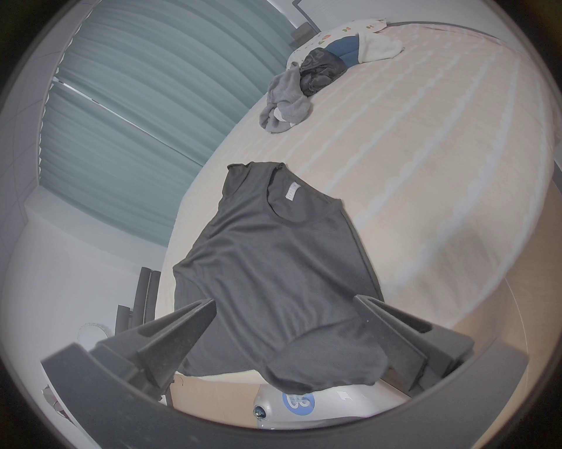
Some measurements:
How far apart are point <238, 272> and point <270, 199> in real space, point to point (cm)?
14.9 cm
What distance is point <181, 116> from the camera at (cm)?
108.0 cm
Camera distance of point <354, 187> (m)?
0.184 m
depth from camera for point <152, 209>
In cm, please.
164.0 cm
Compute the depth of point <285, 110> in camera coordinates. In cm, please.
33.6 cm
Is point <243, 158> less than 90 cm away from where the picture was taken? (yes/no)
yes
